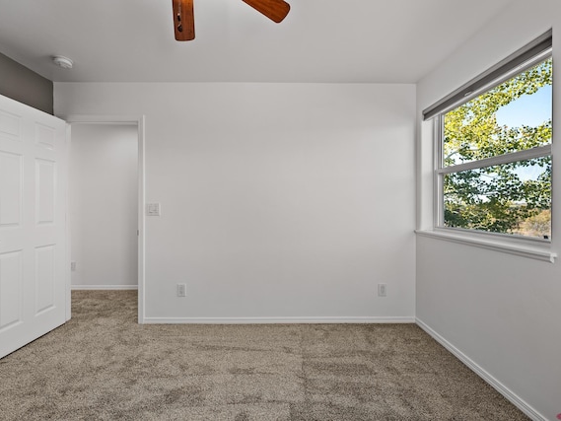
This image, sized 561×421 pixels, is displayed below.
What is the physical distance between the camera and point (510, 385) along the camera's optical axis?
2.02 meters

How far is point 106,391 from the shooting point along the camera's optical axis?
207 cm

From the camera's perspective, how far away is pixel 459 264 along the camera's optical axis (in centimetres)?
256

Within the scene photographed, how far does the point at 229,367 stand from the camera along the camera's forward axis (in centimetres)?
240

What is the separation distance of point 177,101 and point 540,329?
3.26m

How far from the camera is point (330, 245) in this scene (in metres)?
3.36

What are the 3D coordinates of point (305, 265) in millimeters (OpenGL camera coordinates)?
(240, -540, -3362)

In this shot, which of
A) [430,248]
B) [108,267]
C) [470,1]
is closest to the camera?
[470,1]

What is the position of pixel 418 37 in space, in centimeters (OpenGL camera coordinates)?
(98, 123, -245)

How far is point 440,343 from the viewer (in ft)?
9.25

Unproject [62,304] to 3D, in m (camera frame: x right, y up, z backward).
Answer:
(-2.04, -0.88, -3.19)

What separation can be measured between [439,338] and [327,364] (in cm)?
106

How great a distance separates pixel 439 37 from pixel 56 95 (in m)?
3.41

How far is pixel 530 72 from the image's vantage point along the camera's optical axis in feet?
6.66

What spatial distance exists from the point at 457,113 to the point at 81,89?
343 centimetres

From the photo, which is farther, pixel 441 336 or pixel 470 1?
pixel 441 336

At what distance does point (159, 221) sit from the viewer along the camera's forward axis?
10.9ft

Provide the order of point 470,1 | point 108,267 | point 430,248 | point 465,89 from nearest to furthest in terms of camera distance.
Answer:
point 470,1, point 465,89, point 430,248, point 108,267

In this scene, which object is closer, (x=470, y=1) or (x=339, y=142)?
(x=470, y=1)

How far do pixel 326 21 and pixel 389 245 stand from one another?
2.08 meters

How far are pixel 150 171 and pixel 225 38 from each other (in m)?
1.48

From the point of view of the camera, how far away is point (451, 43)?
2.54 m

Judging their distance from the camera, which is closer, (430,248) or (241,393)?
(241,393)
